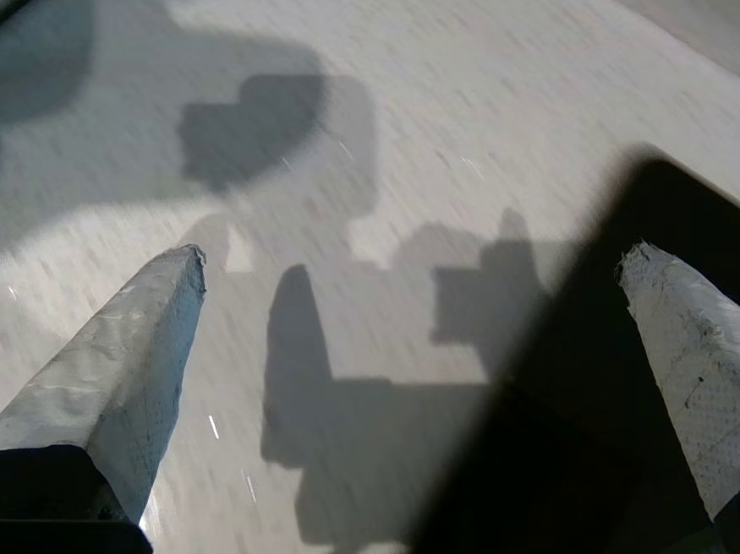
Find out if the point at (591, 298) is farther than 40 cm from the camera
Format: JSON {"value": false}
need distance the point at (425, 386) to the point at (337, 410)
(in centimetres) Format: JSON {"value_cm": 3.1}
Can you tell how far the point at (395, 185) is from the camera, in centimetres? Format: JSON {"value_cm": 20.0}
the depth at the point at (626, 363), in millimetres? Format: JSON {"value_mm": 189}
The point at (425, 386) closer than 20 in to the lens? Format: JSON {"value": true}
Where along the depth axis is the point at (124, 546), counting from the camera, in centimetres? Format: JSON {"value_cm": 6.5}
